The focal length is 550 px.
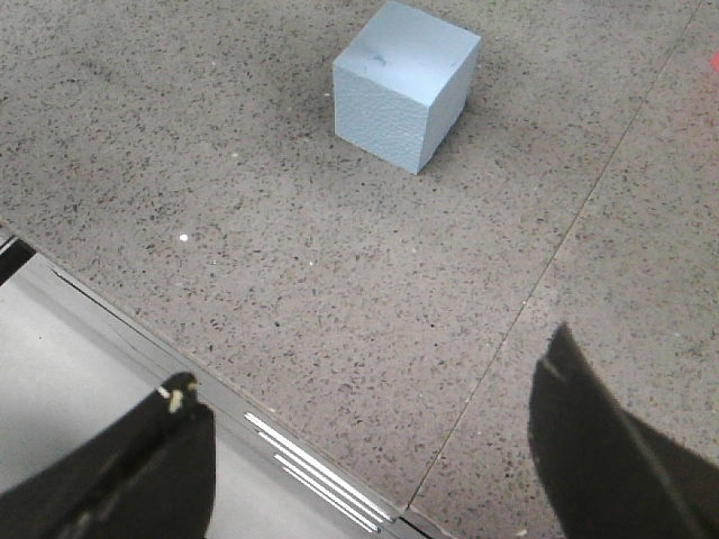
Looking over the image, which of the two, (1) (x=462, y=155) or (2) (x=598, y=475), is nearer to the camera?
(2) (x=598, y=475)

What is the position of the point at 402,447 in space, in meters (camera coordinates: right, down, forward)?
(0.022, 0.090, 0.261)

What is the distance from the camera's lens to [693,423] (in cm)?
26.8

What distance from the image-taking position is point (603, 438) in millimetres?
84

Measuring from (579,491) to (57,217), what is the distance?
1.018 feet

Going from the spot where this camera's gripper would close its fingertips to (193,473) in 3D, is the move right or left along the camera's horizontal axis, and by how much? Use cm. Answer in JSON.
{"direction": "left", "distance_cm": 3.4}

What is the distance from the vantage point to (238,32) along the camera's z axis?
39.1 cm

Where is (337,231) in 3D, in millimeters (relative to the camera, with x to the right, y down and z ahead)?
(-10, -14, 316)

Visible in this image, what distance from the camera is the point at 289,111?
1.174ft

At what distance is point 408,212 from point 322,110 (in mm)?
94

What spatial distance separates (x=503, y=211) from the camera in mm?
324

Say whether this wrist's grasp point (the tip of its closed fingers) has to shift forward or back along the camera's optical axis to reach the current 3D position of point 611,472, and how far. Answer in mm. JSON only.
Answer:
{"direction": "back", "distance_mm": 35}

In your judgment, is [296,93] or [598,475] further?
[296,93]

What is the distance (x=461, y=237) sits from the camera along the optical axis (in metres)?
0.315

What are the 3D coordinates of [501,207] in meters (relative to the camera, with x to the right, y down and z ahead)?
(0.086, -0.029, 0.326)

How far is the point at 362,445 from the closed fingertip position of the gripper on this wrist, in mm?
155

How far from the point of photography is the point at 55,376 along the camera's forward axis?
1.015 metres

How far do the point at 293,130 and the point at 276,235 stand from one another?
77 mm

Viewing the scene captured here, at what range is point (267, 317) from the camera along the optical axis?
0.290 m

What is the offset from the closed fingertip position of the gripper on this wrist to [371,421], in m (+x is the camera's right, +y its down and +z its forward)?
(0.004, 0.047, 0.149)

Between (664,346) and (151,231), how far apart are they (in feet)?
0.924

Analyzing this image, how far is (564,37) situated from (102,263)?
0.340 metres

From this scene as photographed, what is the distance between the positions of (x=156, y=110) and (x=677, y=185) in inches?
12.81

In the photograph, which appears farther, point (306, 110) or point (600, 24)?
point (600, 24)

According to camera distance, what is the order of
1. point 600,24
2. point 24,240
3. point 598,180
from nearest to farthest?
point 24,240
point 598,180
point 600,24

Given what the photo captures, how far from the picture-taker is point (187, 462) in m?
0.102

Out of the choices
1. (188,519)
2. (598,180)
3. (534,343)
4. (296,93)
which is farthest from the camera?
(296,93)
